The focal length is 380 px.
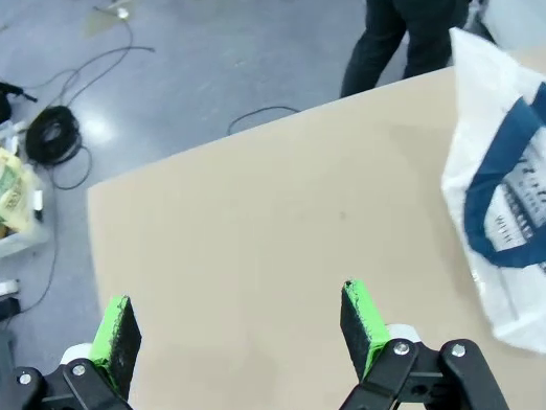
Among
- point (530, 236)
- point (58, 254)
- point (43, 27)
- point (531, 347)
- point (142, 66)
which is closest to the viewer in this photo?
point (530, 236)

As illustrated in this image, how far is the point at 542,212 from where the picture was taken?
33.5cm

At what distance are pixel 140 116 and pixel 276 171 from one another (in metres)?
1.41

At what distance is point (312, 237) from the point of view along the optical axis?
522mm

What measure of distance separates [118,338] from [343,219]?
44.6 cm

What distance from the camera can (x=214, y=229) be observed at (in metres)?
0.54

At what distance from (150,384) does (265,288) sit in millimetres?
210

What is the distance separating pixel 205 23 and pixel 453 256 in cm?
194.6

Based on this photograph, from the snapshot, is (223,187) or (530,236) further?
(223,187)

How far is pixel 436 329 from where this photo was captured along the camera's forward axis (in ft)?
1.49

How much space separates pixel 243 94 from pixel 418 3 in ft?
3.49

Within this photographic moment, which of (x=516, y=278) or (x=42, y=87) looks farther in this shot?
(x=42, y=87)

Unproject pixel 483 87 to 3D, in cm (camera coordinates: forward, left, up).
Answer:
(35.7, -23.2, 12.6)

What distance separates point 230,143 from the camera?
59.4cm

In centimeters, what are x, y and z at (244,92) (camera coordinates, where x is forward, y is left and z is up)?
(173.2, 13.3, 53.0)

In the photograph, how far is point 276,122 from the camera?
0.60 meters

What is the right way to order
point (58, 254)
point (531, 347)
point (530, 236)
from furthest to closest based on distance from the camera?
point (58, 254) → point (531, 347) → point (530, 236)

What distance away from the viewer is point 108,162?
5.499 ft

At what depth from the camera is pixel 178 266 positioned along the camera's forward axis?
525mm

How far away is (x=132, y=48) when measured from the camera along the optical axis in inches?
77.02

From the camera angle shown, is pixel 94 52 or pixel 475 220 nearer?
pixel 475 220

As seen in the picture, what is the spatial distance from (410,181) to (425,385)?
0.48 m

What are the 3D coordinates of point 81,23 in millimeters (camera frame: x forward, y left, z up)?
(2137, 1293, 1231)
